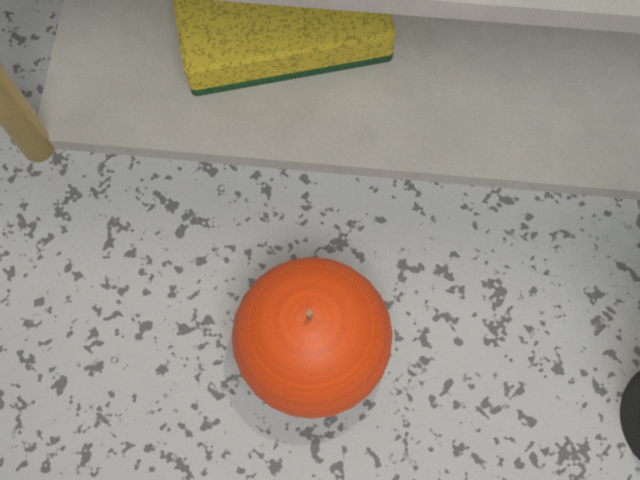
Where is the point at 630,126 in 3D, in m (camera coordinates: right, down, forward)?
(0.164, -0.060, 0.496)

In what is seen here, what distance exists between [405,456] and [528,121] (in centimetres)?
18.6

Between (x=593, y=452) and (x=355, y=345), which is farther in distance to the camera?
(x=593, y=452)

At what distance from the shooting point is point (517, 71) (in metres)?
0.509

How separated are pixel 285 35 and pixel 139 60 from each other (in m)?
0.086

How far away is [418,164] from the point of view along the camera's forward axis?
49.2 cm

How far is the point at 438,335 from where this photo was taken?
474mm

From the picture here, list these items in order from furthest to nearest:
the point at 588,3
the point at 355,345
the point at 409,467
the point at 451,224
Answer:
the point at 451,224 > the point at 409,467 > the point at 355,345 > the point at 588,3

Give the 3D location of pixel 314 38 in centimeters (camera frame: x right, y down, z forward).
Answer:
(-0.3, -10.4, 48.6)

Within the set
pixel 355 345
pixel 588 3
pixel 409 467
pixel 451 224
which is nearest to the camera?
pixel 588 3

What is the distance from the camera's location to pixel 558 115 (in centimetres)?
50.0

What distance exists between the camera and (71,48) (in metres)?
0.520

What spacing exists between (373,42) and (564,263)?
0.495 feet

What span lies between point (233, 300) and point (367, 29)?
0.156 metres

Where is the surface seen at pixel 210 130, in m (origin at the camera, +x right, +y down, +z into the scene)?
(-0.058, -0.058, 0.501)

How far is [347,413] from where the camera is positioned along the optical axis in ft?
1.516

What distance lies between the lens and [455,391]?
0.464 metres

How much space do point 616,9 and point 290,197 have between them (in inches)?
8.30

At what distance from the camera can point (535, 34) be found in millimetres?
516

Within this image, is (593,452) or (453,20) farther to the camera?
(453,20)

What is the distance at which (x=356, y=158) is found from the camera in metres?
0.494

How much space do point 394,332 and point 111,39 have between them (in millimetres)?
224

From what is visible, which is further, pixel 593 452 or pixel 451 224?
pixel 451 224
